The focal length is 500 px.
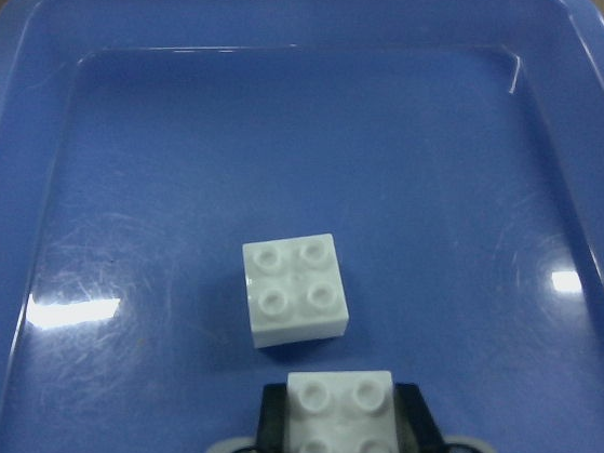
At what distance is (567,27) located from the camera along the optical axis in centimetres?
22.5

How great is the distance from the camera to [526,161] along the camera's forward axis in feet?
0.72

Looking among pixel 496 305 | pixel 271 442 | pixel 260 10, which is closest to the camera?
pixel 271 442

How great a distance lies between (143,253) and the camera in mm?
194

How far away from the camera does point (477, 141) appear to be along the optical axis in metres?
0.23

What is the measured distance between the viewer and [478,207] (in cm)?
20.7

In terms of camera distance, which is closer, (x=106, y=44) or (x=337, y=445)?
(x=337, y=445)

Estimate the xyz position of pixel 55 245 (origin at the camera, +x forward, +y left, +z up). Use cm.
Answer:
(19.5, 9.6, -0.8)

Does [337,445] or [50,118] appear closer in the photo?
[337,445]

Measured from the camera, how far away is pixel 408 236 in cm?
20.0

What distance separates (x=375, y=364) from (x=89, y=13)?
7.92 inches

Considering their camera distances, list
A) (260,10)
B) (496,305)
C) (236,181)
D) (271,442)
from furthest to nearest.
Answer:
(260,10), (236,181), (496,305), (271,442)

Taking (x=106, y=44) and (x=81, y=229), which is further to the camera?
(x=106, y=44)

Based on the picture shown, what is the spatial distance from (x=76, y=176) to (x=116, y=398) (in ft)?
0.31

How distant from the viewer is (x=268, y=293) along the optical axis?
0.540 feet

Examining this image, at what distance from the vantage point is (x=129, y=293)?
18.6cm

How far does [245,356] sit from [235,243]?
0.148 ft

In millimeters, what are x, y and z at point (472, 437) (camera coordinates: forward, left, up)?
(163, -56, -69)

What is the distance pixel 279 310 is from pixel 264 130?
9.6cm

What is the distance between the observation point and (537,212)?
0.21 m

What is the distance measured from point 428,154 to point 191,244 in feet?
0.36

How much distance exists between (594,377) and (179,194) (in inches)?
6.72

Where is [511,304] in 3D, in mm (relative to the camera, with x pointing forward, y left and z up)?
(186, -79, -29)
